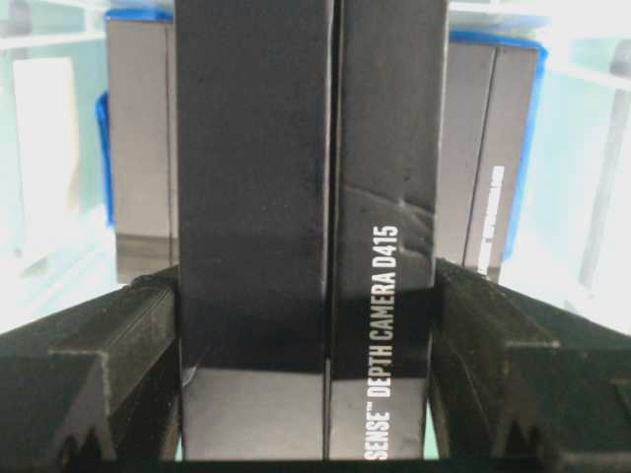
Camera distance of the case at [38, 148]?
I'd estimate 33.4 cm.

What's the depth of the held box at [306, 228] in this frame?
About 11.1 cm.

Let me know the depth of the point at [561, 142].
Somewhere near 38.3 cm.

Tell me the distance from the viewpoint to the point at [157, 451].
I'd estimate 11.7 cm.

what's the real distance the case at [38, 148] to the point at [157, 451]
Around 26.1 cm.

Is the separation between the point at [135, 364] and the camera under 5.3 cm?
No

